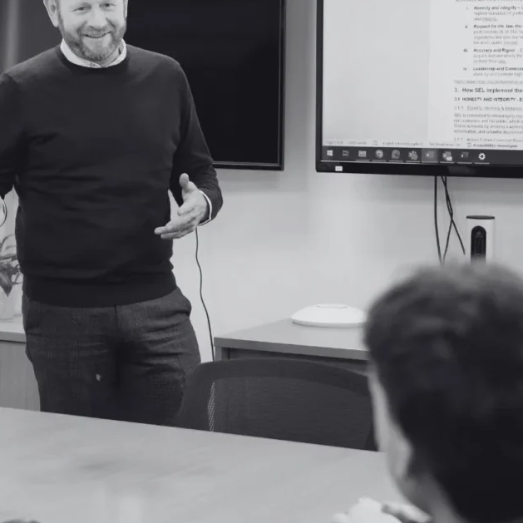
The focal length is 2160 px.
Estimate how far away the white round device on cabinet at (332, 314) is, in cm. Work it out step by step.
Edge pixels: (291, 316), (365, 315)
Real size ~ 22.1 cm
Size in pixels = sqrt((365 - 291)**2 + (316 - 315)**2) = 74 px
Distance = focal length * real size / size in pixels = 2160 * 22.1 / 74 = 645.1 cm
